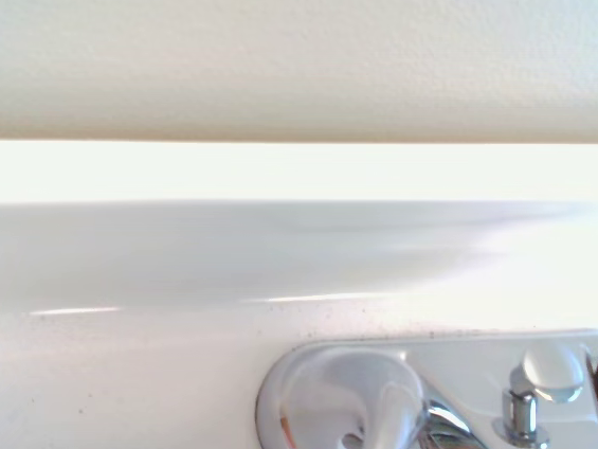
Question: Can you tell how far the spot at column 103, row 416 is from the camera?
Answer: 22.9 centimeters.

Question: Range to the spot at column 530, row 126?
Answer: 32.0 centimeters.

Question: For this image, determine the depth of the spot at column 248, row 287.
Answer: 26.4 centimeters.

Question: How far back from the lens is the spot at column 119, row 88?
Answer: 27.8 centimeters.

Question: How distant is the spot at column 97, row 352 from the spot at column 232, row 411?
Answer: 5.6 centimeters.

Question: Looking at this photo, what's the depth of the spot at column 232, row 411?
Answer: 23.6 centimeters.

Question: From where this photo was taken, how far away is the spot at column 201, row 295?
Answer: 25.9 centimeters.

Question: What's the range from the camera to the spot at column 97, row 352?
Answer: 24.2 centimeters.

